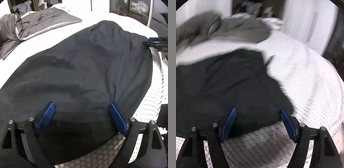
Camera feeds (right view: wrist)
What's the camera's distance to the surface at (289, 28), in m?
1.301
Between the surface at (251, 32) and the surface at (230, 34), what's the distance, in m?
0.140
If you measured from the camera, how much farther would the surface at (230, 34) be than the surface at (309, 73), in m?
0.217
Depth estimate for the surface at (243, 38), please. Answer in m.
0.398
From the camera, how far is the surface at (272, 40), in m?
0.405
